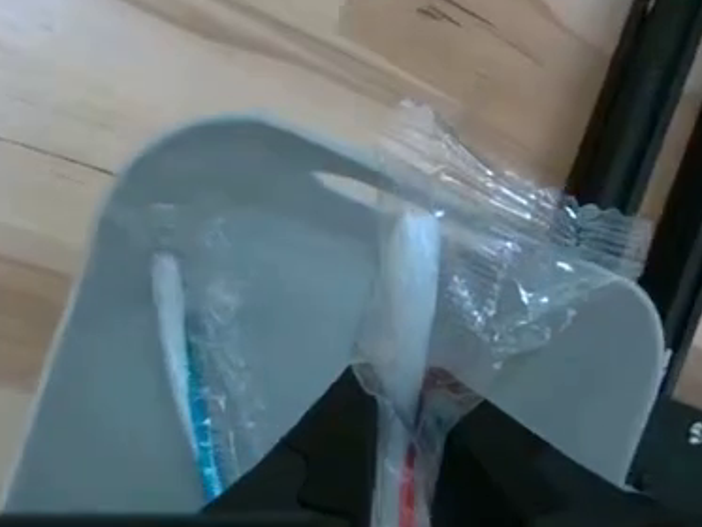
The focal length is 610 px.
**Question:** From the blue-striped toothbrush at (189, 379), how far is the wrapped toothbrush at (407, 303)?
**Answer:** 4.1 inches.

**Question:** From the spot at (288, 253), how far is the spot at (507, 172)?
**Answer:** 3.5 inches.

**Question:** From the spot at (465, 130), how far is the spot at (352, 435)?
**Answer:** 6.3 inches.

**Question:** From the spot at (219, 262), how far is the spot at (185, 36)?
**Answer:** 2.6 inches.

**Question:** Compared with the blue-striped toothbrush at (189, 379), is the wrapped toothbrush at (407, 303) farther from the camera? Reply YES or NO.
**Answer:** NO.

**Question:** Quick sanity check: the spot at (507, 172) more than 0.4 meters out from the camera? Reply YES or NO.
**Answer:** NO.

